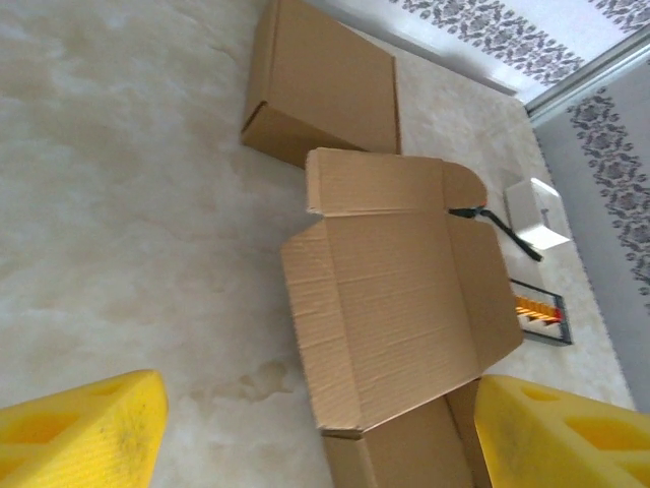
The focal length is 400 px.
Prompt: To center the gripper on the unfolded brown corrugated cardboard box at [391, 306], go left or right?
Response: right

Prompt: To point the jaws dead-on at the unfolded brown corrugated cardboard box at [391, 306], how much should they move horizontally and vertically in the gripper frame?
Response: right 5.4 centimeters, down 10.5 centimeters

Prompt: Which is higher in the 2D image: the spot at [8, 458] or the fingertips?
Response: the fingertips

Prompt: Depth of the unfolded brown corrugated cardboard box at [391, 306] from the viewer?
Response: 30.9 centimeters

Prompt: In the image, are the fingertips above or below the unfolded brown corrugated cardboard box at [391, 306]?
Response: below

